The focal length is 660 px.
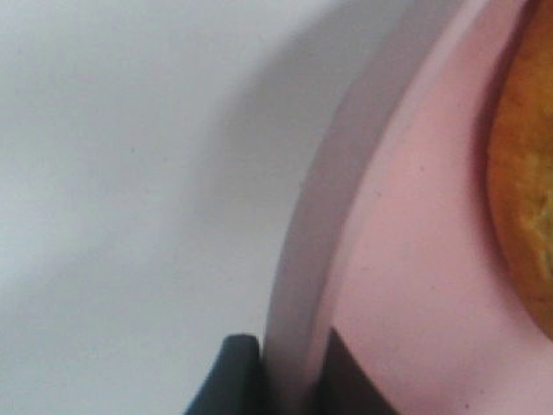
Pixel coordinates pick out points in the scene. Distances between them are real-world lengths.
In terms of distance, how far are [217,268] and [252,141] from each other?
4.3cm

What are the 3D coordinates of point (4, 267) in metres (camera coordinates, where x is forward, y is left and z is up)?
(0.182, 0.075, -0.017)

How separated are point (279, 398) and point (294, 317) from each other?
0.012m

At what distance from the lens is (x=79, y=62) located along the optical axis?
177 mm

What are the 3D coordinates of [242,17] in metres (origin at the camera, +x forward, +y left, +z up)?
(0.196, 0.010, 0.057)

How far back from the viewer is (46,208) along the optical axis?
0.601 feet

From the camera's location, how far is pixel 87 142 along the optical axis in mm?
184

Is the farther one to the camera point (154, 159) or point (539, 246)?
point (154, 159)

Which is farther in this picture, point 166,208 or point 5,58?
point 166,208

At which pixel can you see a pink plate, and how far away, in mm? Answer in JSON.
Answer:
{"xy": [411, 310], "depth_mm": 142}

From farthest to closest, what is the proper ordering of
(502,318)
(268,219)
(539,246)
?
(268,219) > (502,318) > (539,246)

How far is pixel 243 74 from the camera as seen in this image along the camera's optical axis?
201mm

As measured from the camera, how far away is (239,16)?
0.640 feet

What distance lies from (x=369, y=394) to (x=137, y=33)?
12.6cm

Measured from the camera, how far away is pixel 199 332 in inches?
8.60

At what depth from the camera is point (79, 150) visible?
0.183 m

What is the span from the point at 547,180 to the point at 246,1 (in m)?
0.105

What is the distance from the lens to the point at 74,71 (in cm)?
17.7
